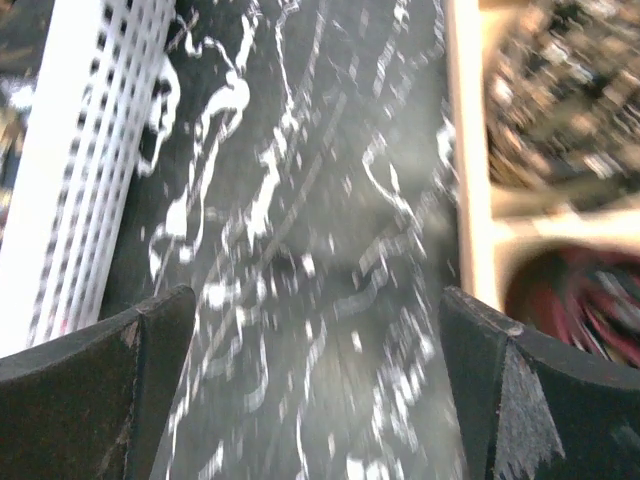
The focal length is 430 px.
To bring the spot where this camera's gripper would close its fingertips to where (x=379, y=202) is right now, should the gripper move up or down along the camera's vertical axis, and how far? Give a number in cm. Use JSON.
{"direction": "up", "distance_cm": 3.9}

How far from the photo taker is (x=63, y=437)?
7.8 cm

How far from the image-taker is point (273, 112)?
238 mm

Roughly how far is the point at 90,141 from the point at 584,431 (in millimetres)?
197

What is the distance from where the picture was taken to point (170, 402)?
128 millimetres

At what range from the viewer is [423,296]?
227 mm

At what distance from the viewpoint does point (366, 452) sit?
23.7 cm

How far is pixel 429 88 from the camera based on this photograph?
222mm

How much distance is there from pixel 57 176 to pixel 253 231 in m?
0.10

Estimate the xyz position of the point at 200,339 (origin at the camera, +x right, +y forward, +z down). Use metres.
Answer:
(-0.069, 0.251, 0.057)

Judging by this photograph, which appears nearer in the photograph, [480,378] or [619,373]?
[619,373]

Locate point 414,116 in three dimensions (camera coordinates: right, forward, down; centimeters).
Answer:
(4.9, 22.4, -6.4)

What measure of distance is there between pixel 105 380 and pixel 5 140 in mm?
152

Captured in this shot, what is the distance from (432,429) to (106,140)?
0.22 m

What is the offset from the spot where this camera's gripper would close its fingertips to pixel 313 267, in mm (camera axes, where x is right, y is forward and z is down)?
(-1, 88, -4)

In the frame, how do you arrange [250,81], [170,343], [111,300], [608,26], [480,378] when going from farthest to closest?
[111,300] > [250,81] > [608,26] > [170,343] > [480,378]

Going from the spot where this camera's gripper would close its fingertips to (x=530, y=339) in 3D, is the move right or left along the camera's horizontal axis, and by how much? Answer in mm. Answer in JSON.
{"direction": "right", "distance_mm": 48}

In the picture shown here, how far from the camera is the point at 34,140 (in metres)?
0.15

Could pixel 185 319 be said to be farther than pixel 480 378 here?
Yes

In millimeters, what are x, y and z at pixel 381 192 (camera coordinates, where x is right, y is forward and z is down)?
(33, 229, -25)

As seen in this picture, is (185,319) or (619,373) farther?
(185,319)

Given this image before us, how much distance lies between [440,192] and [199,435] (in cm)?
19.5

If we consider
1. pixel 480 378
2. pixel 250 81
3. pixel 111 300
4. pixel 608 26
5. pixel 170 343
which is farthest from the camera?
pixel 111 300

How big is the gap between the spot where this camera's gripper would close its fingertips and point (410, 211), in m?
0.10

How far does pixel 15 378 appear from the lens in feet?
0.23

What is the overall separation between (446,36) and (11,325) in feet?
0.74

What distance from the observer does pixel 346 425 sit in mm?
238
